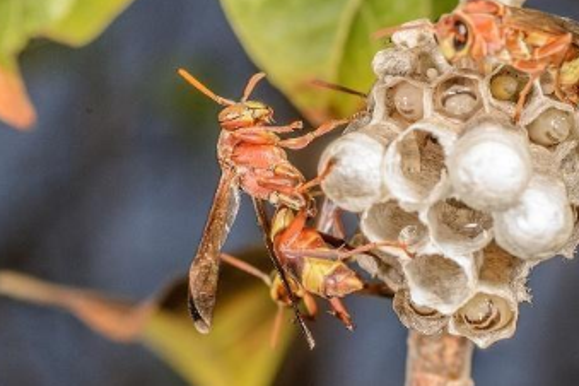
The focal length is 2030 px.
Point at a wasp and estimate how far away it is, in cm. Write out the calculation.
Location: (291, 214)
Edges: (250, 81), (311, 344)
Apparent size = √((311 − 250)² + (344 − 81)²) = 270 px
Actual size ≈ 2.2 cm
Depth = focal length × actual size ÷ apparent size = 2030 × 2.2 ÷ 270 = 16.5 cm
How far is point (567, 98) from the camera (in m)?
0.151
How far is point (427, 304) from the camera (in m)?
0.151
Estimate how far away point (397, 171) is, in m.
0.150
